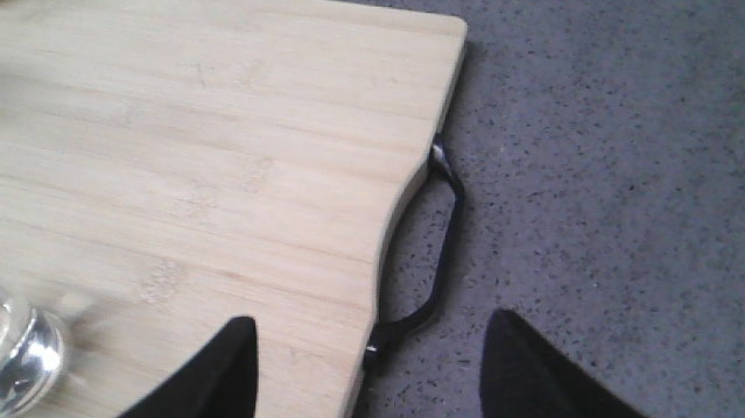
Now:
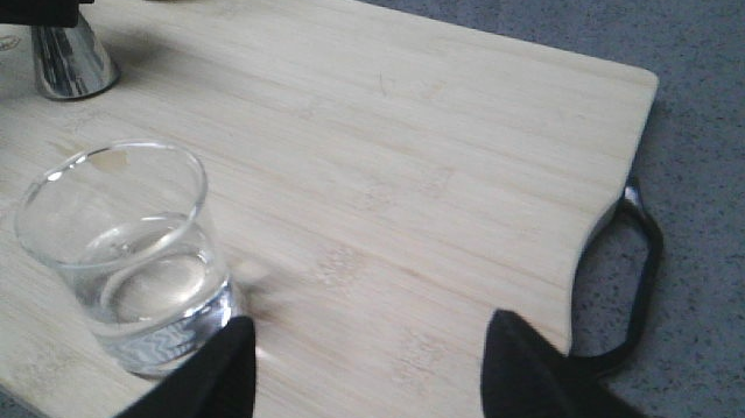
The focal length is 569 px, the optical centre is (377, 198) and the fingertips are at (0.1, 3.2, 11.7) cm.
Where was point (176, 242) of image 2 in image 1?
out of view
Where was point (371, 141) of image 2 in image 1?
[190, 141]
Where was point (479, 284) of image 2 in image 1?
[295, 274]
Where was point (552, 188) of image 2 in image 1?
[363, 162]
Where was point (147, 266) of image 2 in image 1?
out of view
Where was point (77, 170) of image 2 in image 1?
out of view
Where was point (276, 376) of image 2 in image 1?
[103, 404]
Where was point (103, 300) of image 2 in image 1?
out of view
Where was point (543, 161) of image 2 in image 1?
[356, 134]
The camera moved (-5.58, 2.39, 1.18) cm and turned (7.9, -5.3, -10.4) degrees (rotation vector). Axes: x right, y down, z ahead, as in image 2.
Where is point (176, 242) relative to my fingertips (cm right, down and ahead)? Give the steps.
Same point in image 1: out of view, so can't triangulate
Estimated depth ≈ 14.8 cm
Right of the camera = (x - centre x) * depth / focal length = (176 - 377) * 14.8 / 569 = -5.2 cm
Down from the camera = (y - centre y) * depth / focal length = (242 - 198) * 14.8 / 569 = 1.1 cm
From the fingertips = (right, down, depth) - fingertips = (-5.2, 1.1, 14.8) - (0.1, 3.2, 11.7) = (-5.3, -2.1, 3.1) cm
Between the fingers? no
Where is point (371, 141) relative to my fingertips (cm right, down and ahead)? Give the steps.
Same point in image 1: (190, 141)
Lens distortion: small
With the camera's turn undone = (190, 141) rotated by (-7.9, 5.3, 10.4) degrees = (254, 193)
Disparity in x = 254 - 371 = -117 px
Pixels from centre = 254 - 377 = -123 px
Depth = (focal length * move right - pixels from centre * move ahead) / disparity = (569 * (-5.58) - (-123) * 1.18) / (-117) = (-3175.02 - (-145.14)) / (-117) = -3029.88 / (-117) = 25.9 cm
Right of the camera = (x - centre x) * depth / focal length = (371 - 377) * 25.9 / 569 = -0.3 cm
Down from the camera = (y - centre y) * depth / focal length = (141 - 198) * 25.9 / 569 = -2.6 cm
From the fingertips = (right, down, depth) - fingertips = (-0.3, -2.6, 25.9) - (0.1, 3.2, 11.7) = (-0.4, -5.8, 14.2) cm
Between the fingers? no
